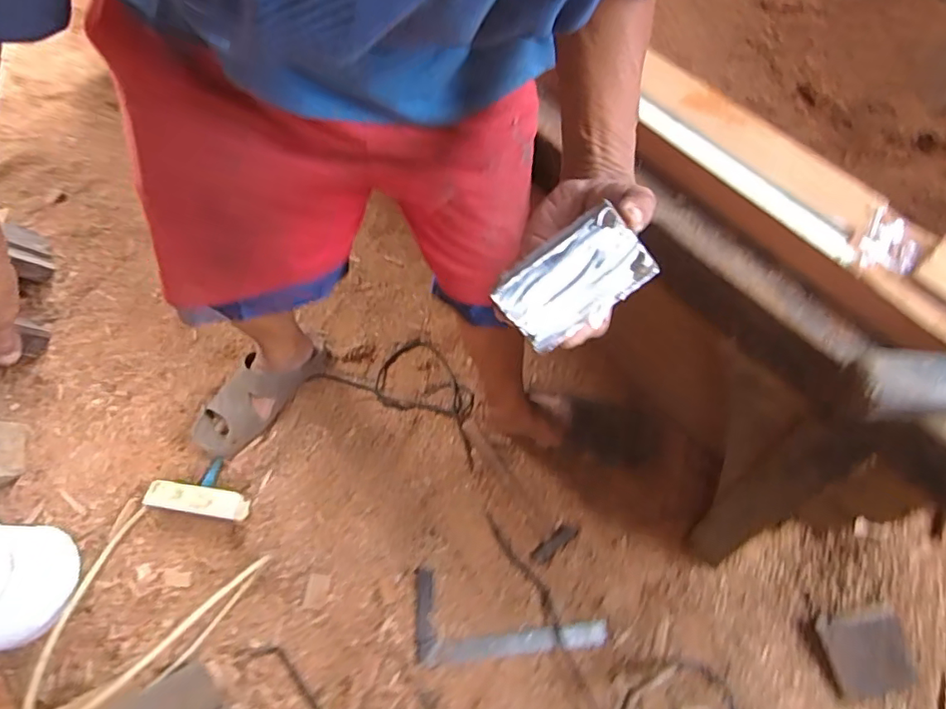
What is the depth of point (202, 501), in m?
0.902
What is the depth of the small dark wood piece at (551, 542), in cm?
96.9
